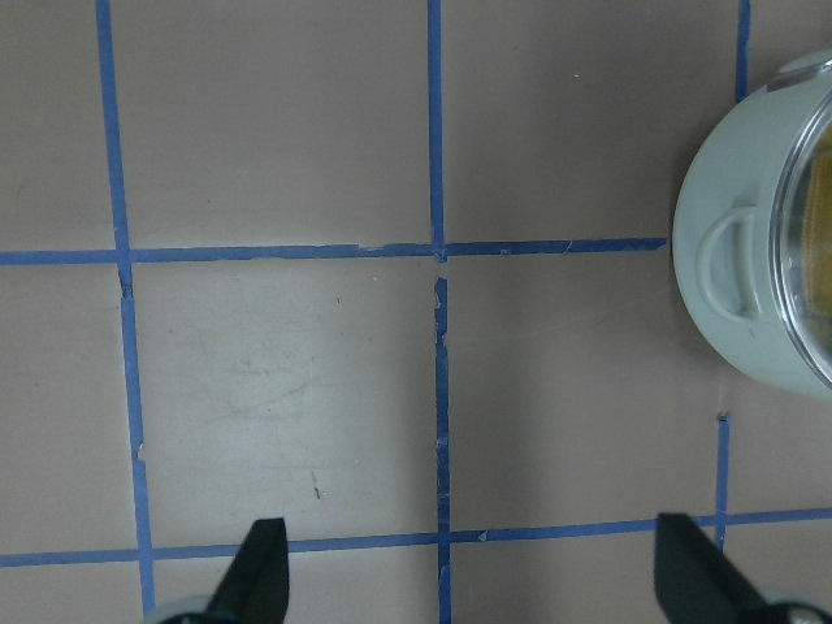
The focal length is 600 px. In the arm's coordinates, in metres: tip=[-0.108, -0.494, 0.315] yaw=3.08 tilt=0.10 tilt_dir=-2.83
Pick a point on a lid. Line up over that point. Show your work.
Lid: at (801, 230)
Spot straight below the gripper: (402, 356)
Offset right in the picture ≈ 0.233 m
Offset up in the picture ≈ 0.086 m
Picture right, in the arm's axes = (cos(yaw), sin(yaw)) = (cos(3.08), sin(3.08)) = (-0.998, 0.062)
Picture up, in the arm's axes = (-sin(yaw), cos(yaw)) = (-0.062, -0.998)
Move = offset right × picture right + offset up × picture up = 0.233 × (-0.998, 0.062) + 0.086 × (-0.062, -0.998) = (-0.238, -0.071) m
Goal = tip + move = (-0.108, -0.494) + (-0.238, -0.071) = (-0.346, -0.565) m
Length of the move = √((-0.238)² + (-0.071)²) = 0.248 m
Lined up before moving (within 0.02 m)? 0.248 ≥ 0.02, so no
